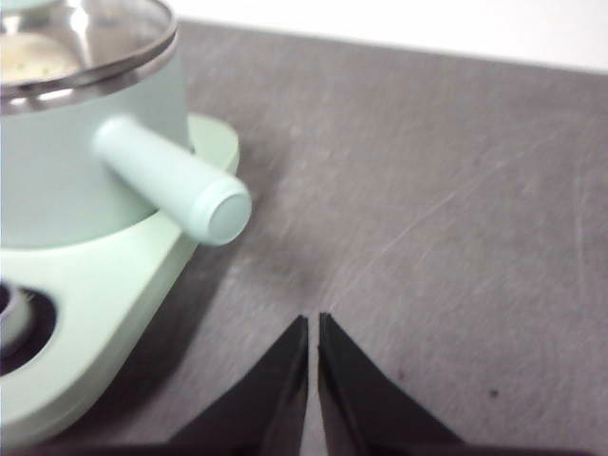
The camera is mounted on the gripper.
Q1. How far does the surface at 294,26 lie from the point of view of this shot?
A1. 67.5 cm

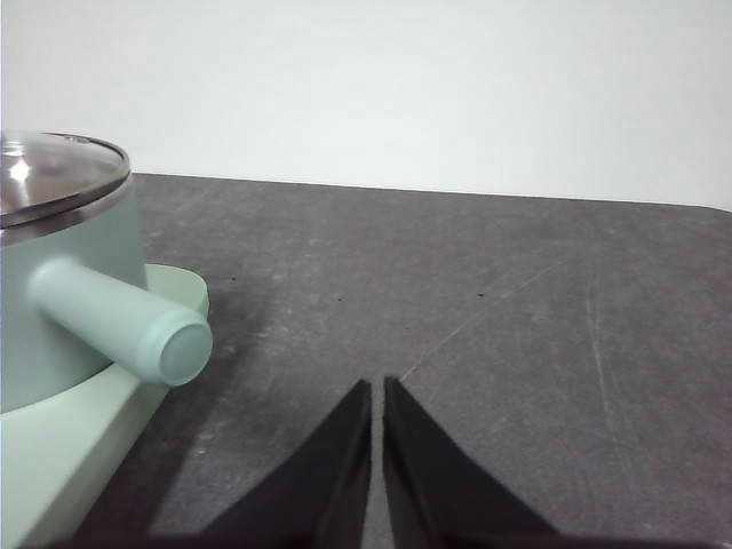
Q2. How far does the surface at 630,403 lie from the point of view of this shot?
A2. 34.6 cm

